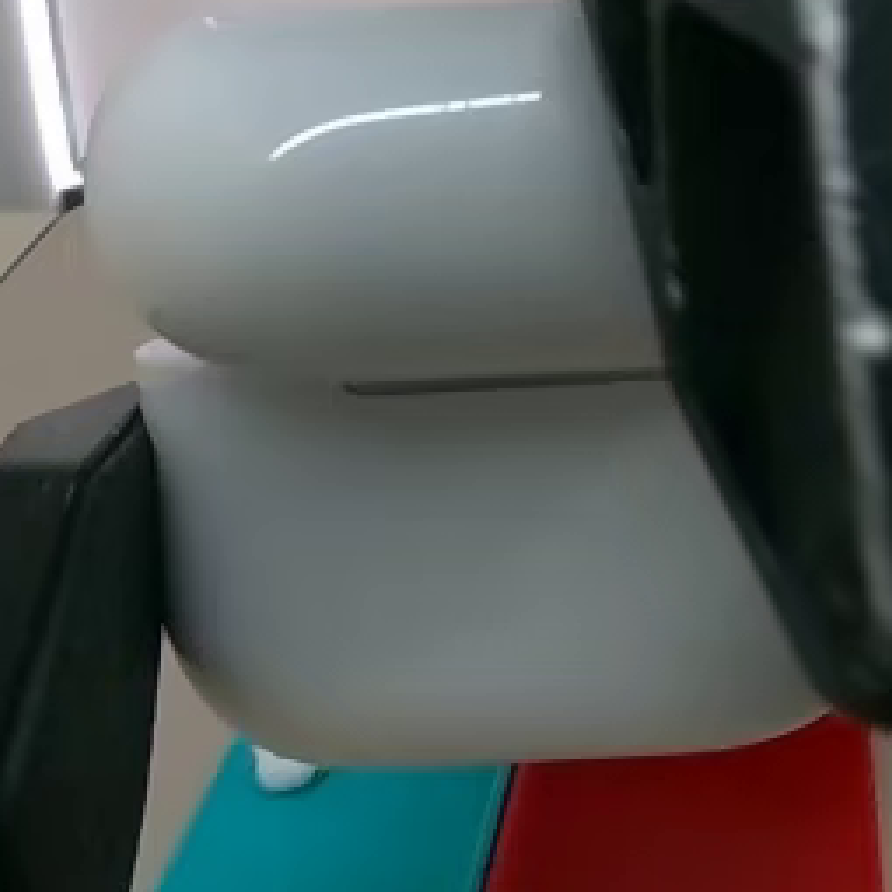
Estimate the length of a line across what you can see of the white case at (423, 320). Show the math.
Real size ~ 4.8 cm
Edges: (355, 10), (521, 762)
Apparent size = sqrt((521 - 355)**2 + (762 - 10)**2) = 770 px
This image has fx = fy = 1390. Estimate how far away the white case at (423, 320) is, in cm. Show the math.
Depth = focal length * real size / apparent size = 1390 * 4.8 / 770 = 8.7 cm
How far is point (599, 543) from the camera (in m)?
0.09
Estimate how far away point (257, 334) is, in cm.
7.3
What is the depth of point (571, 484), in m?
0.08
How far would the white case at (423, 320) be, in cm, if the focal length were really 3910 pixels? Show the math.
Depth = focal length * real size / apparent size = 3910 * 4.8 / 770 = 24.4 cm
